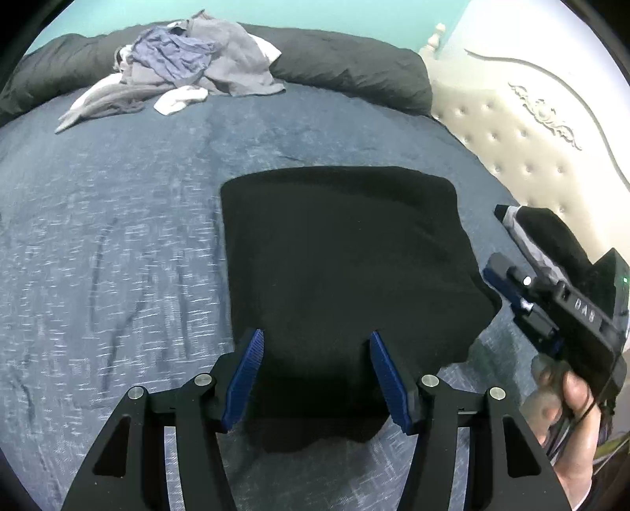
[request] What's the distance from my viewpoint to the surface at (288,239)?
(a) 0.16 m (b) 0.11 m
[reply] (a)
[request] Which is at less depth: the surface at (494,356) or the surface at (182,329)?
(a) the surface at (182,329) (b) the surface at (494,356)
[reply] (a)
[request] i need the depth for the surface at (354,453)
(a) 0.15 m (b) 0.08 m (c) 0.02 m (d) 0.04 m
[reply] (a)
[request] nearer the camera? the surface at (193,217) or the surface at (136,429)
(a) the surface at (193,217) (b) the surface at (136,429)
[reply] (b)
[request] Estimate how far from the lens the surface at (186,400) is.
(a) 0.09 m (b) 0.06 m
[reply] (b)
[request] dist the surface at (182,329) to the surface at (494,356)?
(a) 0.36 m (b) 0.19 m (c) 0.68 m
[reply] (a)
